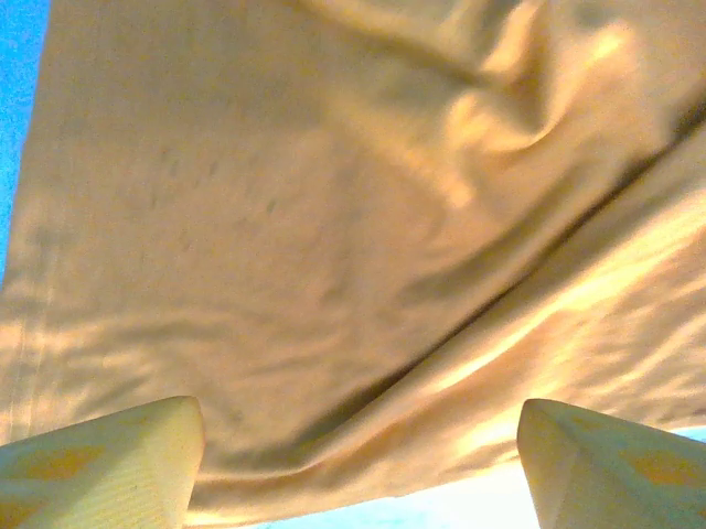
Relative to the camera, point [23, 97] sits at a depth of 178 mm.
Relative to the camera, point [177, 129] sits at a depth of 186 mm.
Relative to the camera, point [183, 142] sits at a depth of 187 mm.
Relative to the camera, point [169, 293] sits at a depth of 195 mm.
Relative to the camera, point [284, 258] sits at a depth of 198 mm.
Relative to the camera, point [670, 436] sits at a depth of 71 mm.
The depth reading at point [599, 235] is 209 mm.
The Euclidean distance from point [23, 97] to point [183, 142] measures 67 mm.
